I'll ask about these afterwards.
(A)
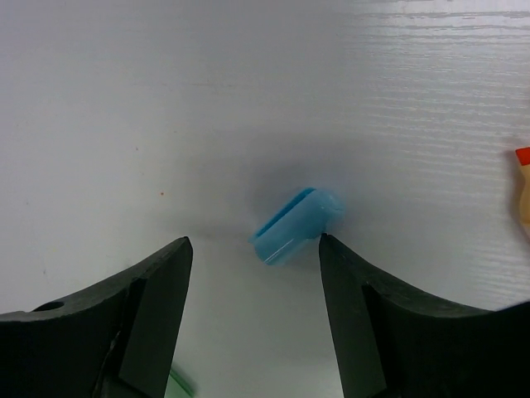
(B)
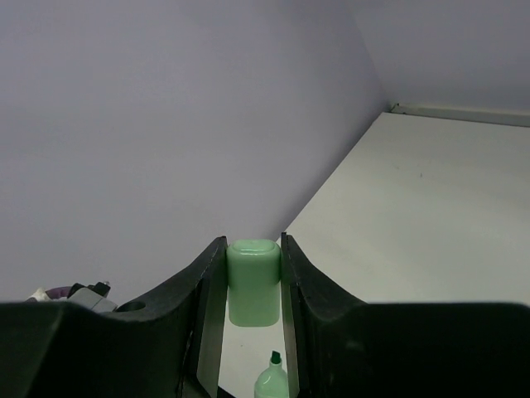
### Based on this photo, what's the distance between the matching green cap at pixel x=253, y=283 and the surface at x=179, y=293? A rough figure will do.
5 cm

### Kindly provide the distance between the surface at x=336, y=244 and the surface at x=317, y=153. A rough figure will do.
20 cm

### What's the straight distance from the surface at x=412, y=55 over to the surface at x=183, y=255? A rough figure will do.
57 cm

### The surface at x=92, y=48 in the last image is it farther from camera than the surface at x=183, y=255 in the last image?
no

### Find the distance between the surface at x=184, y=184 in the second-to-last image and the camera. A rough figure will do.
17 cm

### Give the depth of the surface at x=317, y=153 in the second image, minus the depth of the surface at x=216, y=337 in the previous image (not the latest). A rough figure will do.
49 cm

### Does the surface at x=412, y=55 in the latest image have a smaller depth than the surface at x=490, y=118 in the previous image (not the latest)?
no

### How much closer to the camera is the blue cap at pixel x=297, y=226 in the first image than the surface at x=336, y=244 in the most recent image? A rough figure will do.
44 cm

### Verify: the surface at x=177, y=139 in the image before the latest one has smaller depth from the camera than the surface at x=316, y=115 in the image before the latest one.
no

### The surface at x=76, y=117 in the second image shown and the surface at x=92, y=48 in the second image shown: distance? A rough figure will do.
9 cm

